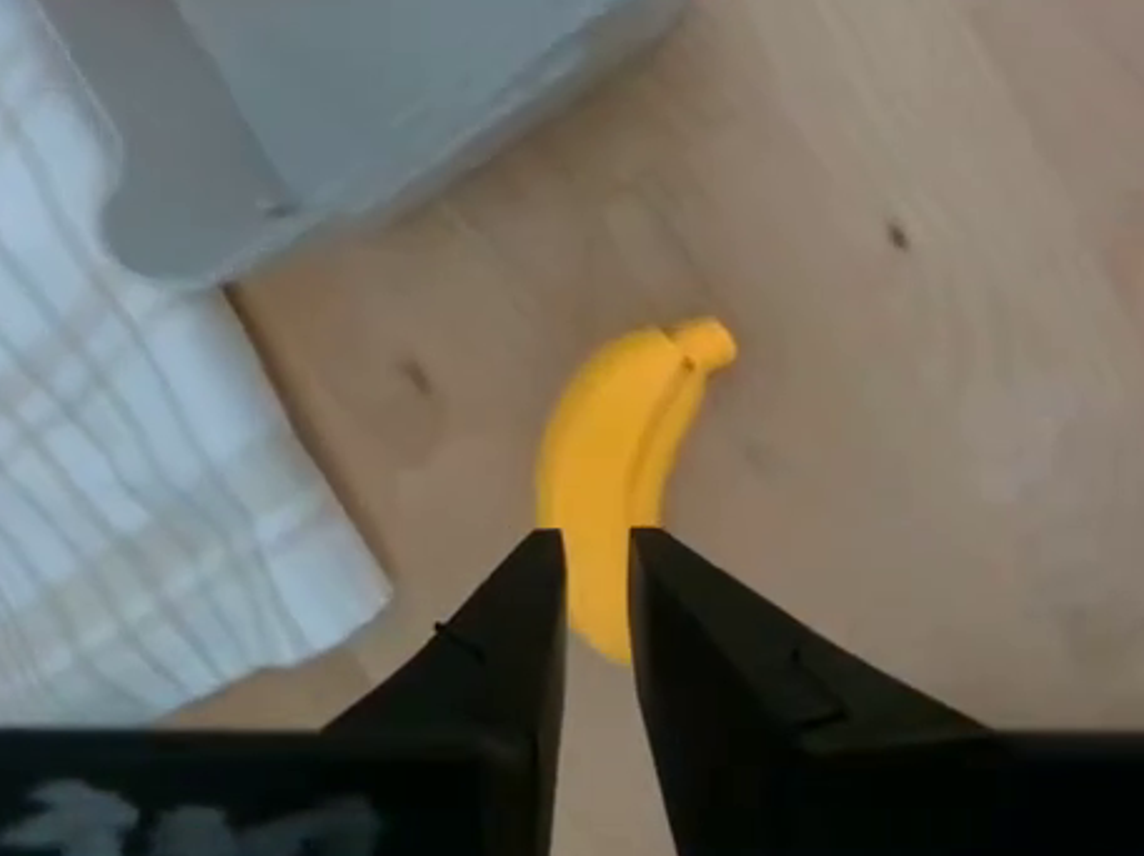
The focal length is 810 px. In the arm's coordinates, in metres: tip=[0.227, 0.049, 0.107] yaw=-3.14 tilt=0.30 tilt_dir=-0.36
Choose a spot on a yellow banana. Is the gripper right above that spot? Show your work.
Yellow banana: at (624, 456)
Going straight down, the gripper lands at: (660, 417)
Error right in the picture ≈ -0.008 m
Error up in the picture ≈ -0.010 m
Picture right, in the arm's axes = (cos(yaw), sin(yaw)) = (cos(-3.14), sin(-3.14)) = (-1.000, -0.002)
Picture up, in the arm's axes = (-sin(yaw), cos(yaw)) = (0.002, -1.000)
Move = error right × picture right + error up × picture up = -0.008 × (-1.000, -0.002) + (-0.010) × (0.002, -1.000) = (0.008, 0.010) m
New position = tip + move = (0.227, 0.049) + (0.008, 0.010) = (0.235, 0.059) m
Distance to move = √(0.008² + 0.010²) = 0.013 m
Lined up (within 0.02 m)? 0.013 < 0.02, so yes
